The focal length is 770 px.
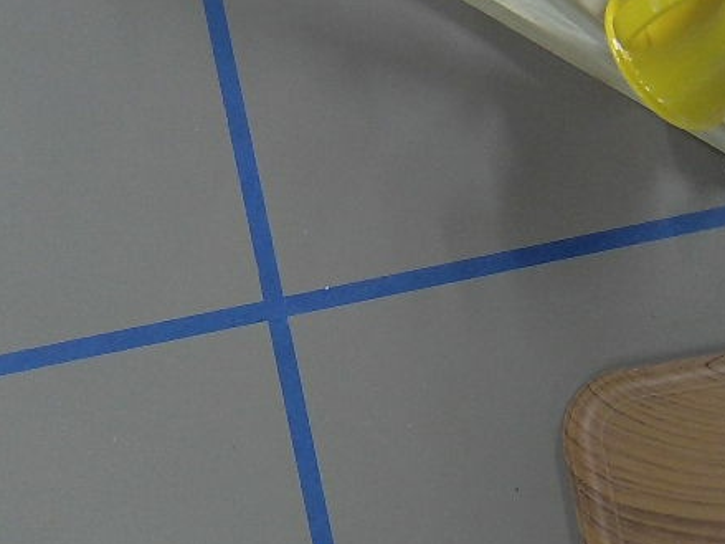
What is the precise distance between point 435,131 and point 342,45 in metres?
0.06

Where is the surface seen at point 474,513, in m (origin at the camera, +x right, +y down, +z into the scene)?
(0.054, 0.116, 0.366)

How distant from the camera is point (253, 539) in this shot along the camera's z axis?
1.176 feet

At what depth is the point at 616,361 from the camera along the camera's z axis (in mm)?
381

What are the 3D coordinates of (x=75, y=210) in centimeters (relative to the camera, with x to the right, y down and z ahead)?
(-14.1, -3.0, 37.5)

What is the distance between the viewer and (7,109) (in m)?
0.38

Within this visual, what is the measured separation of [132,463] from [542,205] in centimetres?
23.8

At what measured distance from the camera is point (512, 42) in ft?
1.32

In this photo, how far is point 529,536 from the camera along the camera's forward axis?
1.202 feet

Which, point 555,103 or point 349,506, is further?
point 555,103

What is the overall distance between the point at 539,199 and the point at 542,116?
4.3 cm

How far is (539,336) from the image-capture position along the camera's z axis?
381 millimetres

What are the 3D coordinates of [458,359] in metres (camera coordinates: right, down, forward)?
(0.047, 0.043, 0.376)

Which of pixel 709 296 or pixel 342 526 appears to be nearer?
pixel 342 526

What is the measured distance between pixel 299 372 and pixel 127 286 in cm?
9.4

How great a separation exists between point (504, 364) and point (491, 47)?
6.38 inches

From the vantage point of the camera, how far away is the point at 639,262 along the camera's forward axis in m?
0.39

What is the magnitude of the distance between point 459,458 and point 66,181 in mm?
236

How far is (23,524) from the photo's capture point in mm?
353

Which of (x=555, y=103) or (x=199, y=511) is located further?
(x=555, y=103)

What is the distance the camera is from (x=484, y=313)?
0.38 meters
